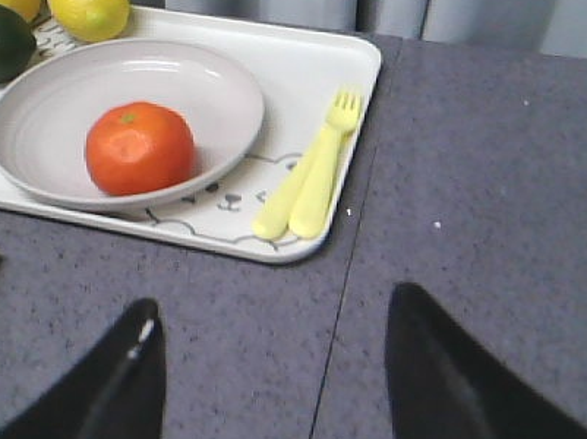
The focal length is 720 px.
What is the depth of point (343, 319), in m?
0.41
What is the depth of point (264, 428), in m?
0.36
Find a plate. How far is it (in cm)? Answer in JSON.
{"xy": [44, 114], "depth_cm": 56.5}
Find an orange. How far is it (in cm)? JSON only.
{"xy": [138, 144], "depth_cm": 45.0}
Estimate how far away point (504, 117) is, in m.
0.56
